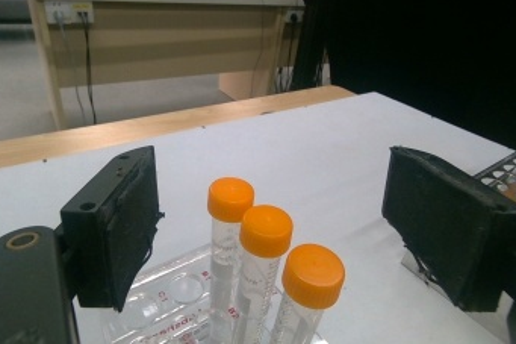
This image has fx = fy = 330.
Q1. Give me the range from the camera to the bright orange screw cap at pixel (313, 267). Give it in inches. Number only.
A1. 4.4

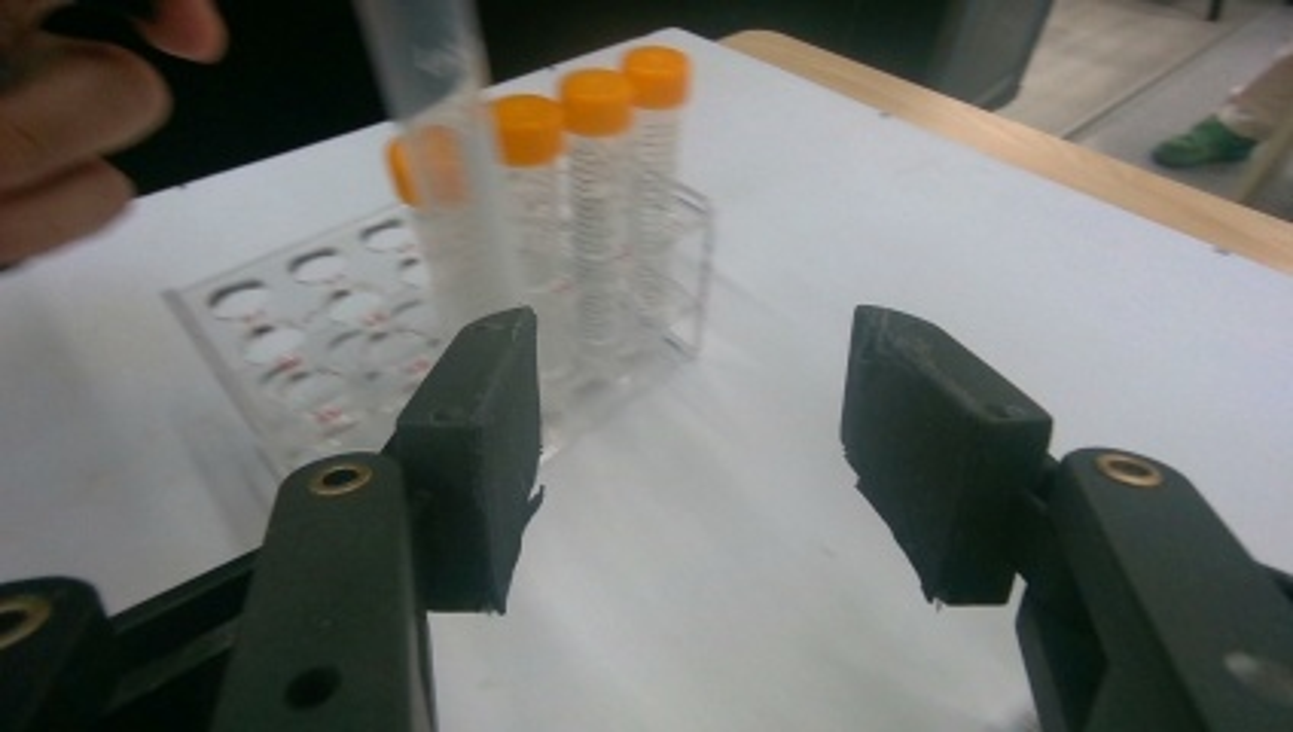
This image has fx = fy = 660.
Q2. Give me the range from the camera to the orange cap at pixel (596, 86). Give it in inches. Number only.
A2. 7.0

